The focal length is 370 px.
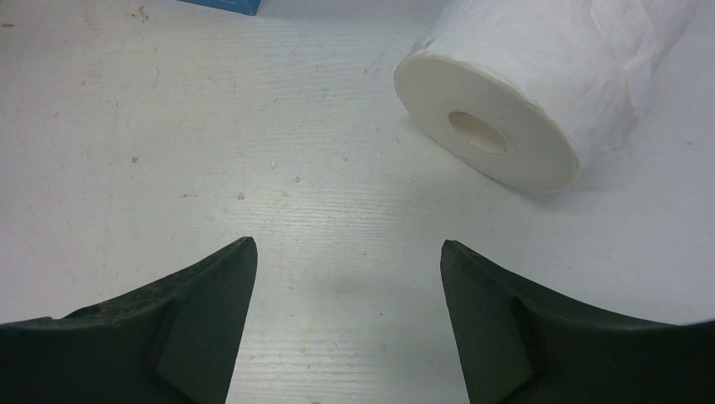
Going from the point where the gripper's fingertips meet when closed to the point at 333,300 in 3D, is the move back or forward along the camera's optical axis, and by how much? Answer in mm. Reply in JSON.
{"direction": "forward", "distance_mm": 97}

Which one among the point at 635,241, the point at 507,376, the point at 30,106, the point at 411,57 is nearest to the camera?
the point at 507,376

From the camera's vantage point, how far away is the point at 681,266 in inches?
8.88

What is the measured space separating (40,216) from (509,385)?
0.345 m

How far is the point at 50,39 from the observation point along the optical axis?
1.016ft

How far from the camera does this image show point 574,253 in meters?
0.234

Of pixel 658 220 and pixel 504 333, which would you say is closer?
pixel 504 333

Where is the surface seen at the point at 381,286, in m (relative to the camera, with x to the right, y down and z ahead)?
(0.018, 0.057, 0.244)

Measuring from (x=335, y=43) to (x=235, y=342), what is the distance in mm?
231

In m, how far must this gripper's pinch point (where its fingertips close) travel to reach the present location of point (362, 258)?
0.102

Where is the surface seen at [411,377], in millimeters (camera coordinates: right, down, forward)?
(36, 113, 233)

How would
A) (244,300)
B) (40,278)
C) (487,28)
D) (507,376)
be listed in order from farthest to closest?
(40,278) > (487,28) > (244,300) > (507,376)

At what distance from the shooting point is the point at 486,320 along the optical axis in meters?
0.100

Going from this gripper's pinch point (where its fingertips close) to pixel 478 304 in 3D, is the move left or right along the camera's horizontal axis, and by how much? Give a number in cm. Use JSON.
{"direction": "right", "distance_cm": 3.9}

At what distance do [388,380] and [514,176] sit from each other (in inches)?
5.93

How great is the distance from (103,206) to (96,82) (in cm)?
10.6

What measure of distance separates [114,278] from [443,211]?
0.797ft

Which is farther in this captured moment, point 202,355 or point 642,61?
point 642,61

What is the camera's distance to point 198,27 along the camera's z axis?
295mm

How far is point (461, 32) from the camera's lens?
0.159 m

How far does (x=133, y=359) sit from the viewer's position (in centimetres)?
6.6

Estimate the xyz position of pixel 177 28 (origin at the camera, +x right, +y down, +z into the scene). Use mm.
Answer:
(-145, -142, 297)

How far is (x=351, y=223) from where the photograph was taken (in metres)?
0.254

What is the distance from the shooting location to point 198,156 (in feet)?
0.904

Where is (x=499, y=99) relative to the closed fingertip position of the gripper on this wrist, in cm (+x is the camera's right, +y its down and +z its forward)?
(6.6, -6.2, 0.9)

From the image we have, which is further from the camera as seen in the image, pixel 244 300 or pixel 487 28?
pixel 487 28

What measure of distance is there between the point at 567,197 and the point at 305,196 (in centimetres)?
17.6
